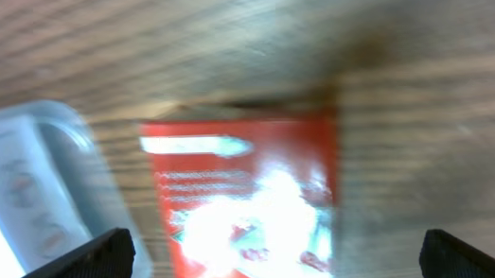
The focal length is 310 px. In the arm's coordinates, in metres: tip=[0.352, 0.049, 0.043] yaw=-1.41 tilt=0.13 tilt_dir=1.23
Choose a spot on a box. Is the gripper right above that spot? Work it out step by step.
Box: pixel (242, 211)
Where the gripper would land: (279, 207)
Error right in the picture: about -0.015 m
Error up in the picture: about -0.003 m
Picture right, in the arm's axes = (cos(yaw), sin(yaw)) = (cos(-1.41), sin(-1.41)) = (0.160, -0.987)
Picture up, in the arm's axes = (-sin(yaw), cos(yaw)) = (0.987, 0.160)
Move = error right * picture right + error up * picture up = -0.015 * (0.160, -0.987) + (-0.003) * (0.987, 0.160) = (-0.005, 0.014) m
New position = tip + move = (0.352, 0.049) + (-0.005, 0.014) = (0.347, 0.063) m
Length of the move = sqrt((-0.005)^2 + 0.014^2) = 0.015 m
Lined up (within 0.02 m)? 0.015 < 0.02, so yes
